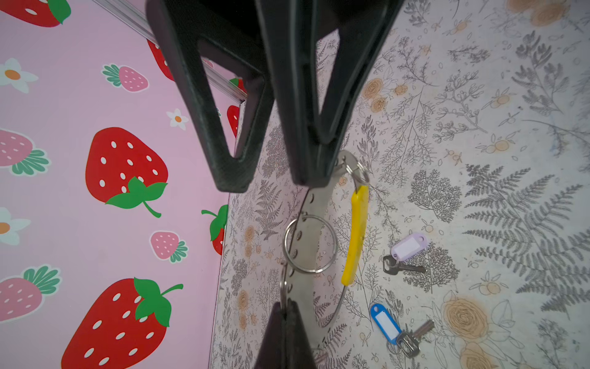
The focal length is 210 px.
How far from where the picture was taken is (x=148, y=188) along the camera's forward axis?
53.3cm

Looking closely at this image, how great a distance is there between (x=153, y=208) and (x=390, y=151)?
0.56m

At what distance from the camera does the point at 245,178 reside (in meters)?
0.10

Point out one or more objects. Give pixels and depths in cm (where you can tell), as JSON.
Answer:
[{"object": "blue tag", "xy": [386, 323], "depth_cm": 27.9}, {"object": "keyring", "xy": [356, 236]}, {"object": "lilac tag", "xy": [408, 245], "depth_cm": 28.4}]

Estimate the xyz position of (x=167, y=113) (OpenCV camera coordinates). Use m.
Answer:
(-0.350, -0.221, 0.607)

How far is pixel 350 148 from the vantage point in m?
0.39

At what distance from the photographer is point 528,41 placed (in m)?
0.26

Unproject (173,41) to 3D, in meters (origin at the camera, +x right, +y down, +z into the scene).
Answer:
(-0.042, -0.053, 0.077)

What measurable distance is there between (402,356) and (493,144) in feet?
0.90

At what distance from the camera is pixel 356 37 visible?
7.6cm

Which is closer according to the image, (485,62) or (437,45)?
(485,62)

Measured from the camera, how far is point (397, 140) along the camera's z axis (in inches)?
13.20

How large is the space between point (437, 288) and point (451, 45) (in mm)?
335

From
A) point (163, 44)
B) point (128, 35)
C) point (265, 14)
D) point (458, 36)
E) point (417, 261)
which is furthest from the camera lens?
point (128, 35)

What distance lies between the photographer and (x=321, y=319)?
1.136ft

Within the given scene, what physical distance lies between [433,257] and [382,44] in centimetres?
27.7

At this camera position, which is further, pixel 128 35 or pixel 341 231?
pixel 128 35

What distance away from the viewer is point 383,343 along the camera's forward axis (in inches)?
10.97
